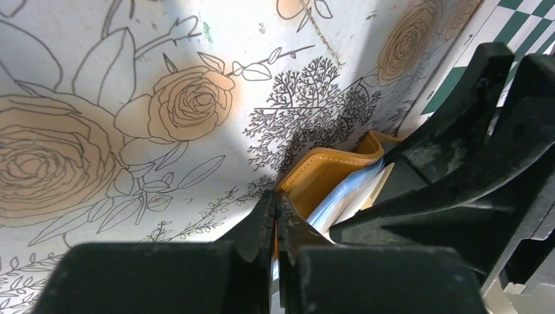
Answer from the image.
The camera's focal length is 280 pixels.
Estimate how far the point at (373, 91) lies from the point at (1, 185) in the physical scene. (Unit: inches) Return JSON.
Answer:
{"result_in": 5.6}
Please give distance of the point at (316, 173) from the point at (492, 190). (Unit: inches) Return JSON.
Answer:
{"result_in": 2.8}
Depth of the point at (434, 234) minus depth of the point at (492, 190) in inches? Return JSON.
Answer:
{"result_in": 1.5}
